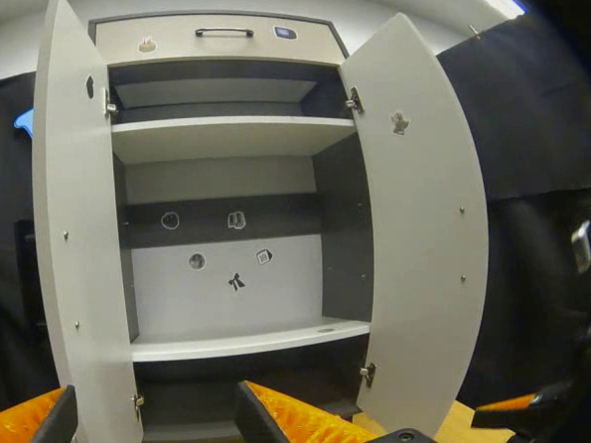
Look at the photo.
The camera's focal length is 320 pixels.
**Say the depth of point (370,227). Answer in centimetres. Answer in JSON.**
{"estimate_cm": 61.1}

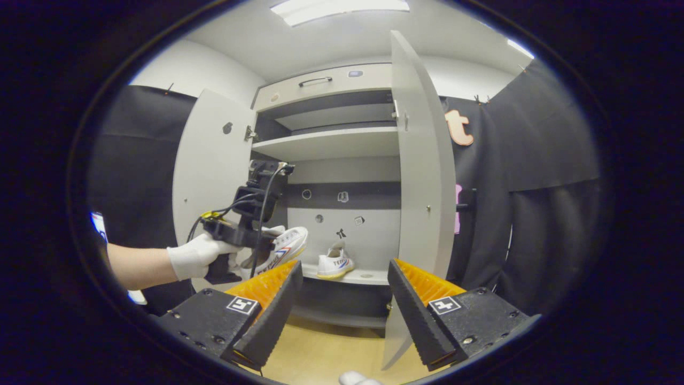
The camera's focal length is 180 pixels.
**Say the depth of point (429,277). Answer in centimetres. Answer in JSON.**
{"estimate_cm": 10.0}

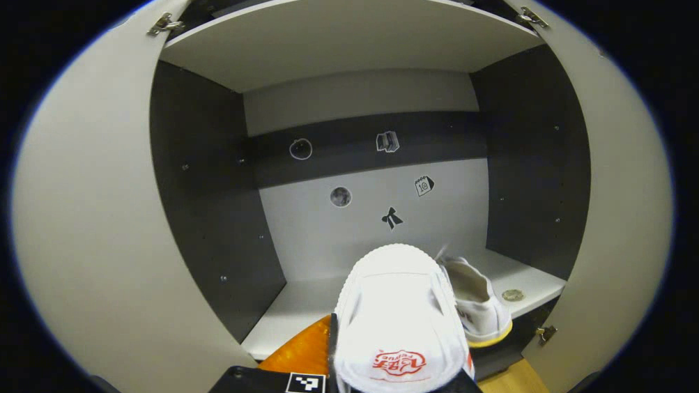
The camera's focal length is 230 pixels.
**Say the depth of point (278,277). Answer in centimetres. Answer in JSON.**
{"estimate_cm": 40.2}

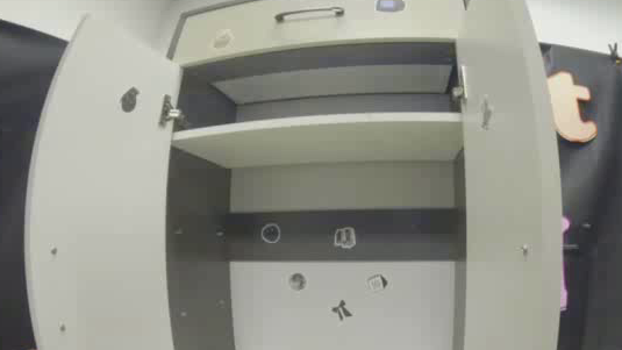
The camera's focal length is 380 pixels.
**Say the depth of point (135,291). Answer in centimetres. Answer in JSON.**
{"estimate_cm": 48.8}

